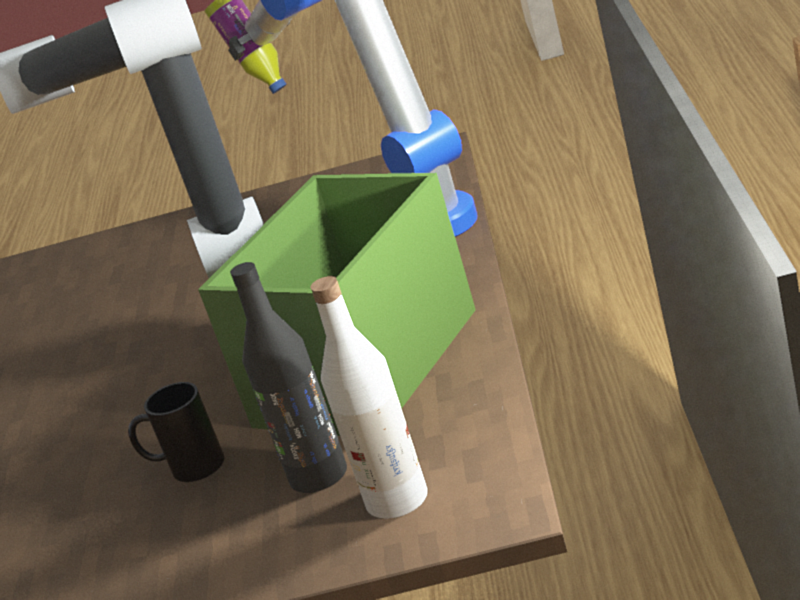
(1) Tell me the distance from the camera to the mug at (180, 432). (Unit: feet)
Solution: 6.1
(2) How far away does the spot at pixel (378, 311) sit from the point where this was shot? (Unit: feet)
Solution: 6.1
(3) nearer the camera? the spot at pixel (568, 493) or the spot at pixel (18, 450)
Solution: spot at pixel (18, 450)
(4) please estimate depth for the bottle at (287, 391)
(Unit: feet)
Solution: 5.7
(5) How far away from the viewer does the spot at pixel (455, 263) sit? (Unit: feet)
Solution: 6.7
